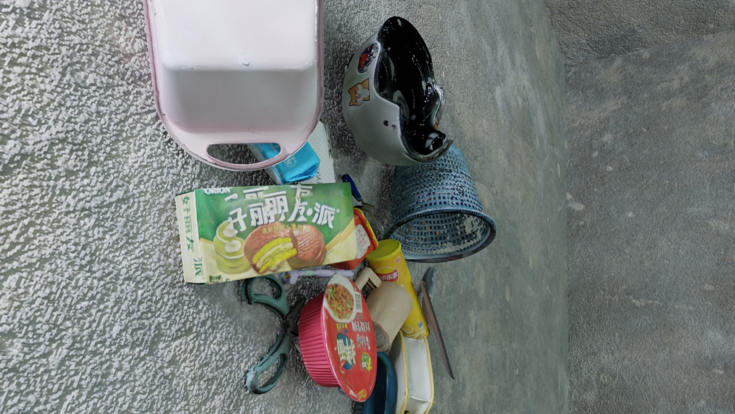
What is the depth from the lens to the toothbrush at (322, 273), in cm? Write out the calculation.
Edge pixels: (285, 278), (353, 270)
Actual size parallel to the image plane ≈ 11.2 cm
Apparent size = √((353 − 285)² + (278 − 270)²) = 68 px
Focal length ≈ 530 px
Distance from the camera = focal length × actual size / apparent size = 530 × 11.2 / 68 = 87.3 cm
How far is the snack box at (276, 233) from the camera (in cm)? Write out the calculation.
Edge pixels: (180, 239), (354, 219)
Actual size parallel to the image plane ≈ 23.3 cm
Apparent size = √((354 − 180)² + (239 − 219)²) = 175 px
Distance from the camera = focal length × actual size / apparent size = 530 × 23.3 / 175 = 70.6 cm
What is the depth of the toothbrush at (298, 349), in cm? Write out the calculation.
Edge pixels: (293, 338), (340, 392)
Actual size parallel to the image plane ≈ 11.4 cm
Apparent size = √((340 − 293)² + (392 − 338)²) = 72 px
Distance from the camera = focal length × actual size / apparent size = 530 × 11.4 / 72 = 83.9 cm
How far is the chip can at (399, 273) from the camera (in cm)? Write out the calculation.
Edge pixels: (380, 240), (411, 337)
Actual size parallel to the image plane ≈ 19.9 cm
Apparent size = √((411 − 380)² + (337 − 240)²) = 102 px
Distance from the camera = focal length × actual size / apparent size = 530 × 19.9 / 102 = 103.4 cm
